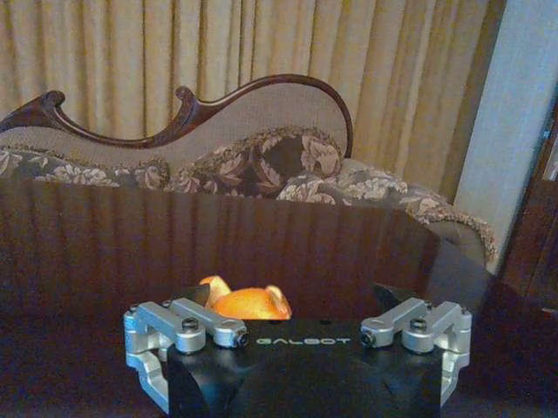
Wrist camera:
In this photo, of the surface at (370, 23) and the orange scrap @ (249, 301), the more distant one is the surface at (370, 23).
The surface at (243, 160) and the surface at (472, 57) differ in depth, and the closer of them is the surface at (243, 160).
The surface at (232, 70) has a depth from the camera of 2.0 m.
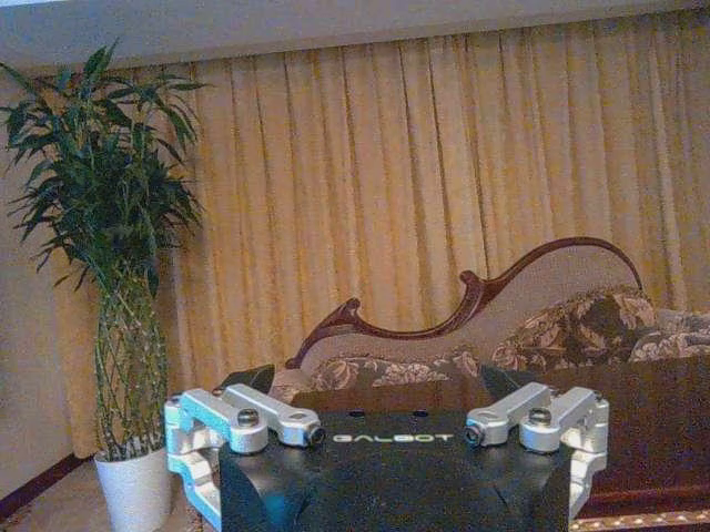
In this photo, of the surface at (646, 67) and the potted plant @ (111, 277), the more distant one is the surface at (646, 67).
The surface at (142, 514) and the surface at (417, 184) differ in depth, and the closer of them is the surface at (142, 514).
The surface at (254, 142) has a depth from the camera of 2.6 m.
